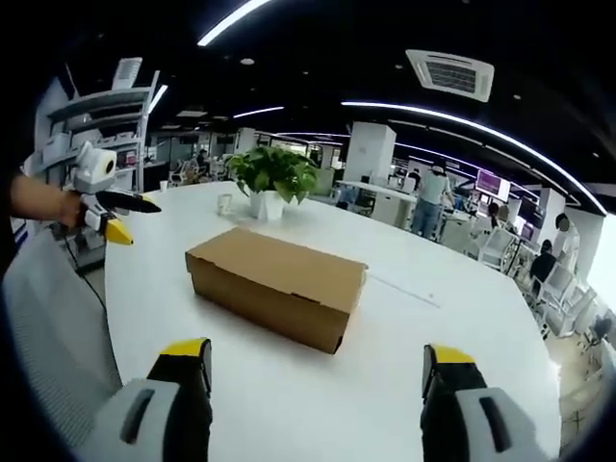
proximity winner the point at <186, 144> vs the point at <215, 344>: point at <215, 344>
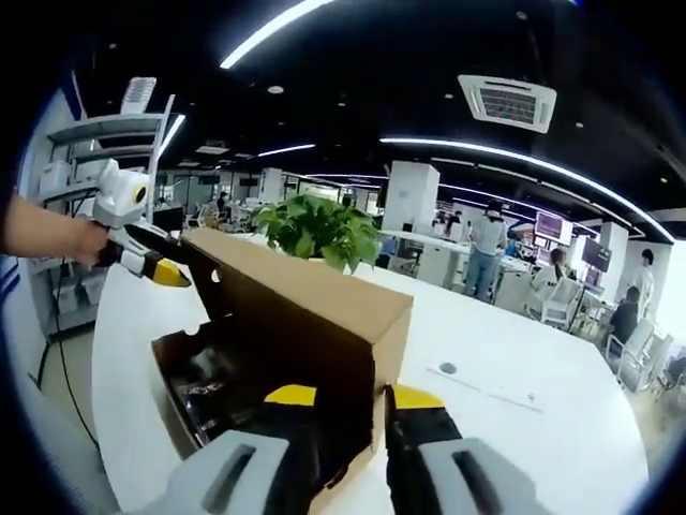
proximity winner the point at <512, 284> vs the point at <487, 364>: point at <487, 364>
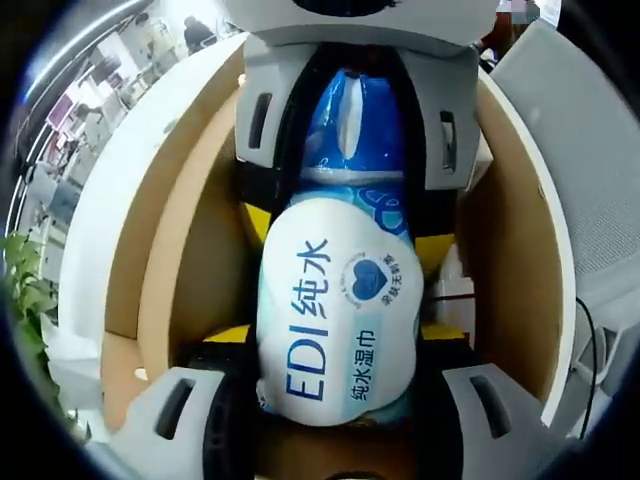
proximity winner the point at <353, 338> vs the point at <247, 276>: point at <353, 338>
